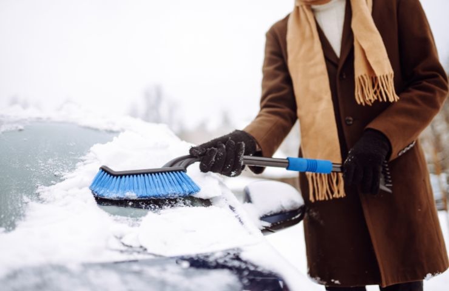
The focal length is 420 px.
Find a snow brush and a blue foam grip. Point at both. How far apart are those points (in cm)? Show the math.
Snow brush: at (181, 181), depth ≈ 96.3 cm
Blue foam grip: at (309, 165), depth ≈ 123.5 cm
Offset across the image ≈ 35.3 cm
Depth offset = 123.5 − 96.3 = 27.2 cm
Straight-line distance = √(offset across the image² + depth offset²) = √(35.3² + 27.2²) = 44.6 cm
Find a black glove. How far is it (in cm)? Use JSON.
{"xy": [225, 153], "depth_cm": 111.3}
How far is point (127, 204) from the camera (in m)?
0.891
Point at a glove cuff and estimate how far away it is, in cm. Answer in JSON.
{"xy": [378, 141], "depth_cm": 116.1}
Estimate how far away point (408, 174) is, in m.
1.248
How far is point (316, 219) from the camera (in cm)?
140.2
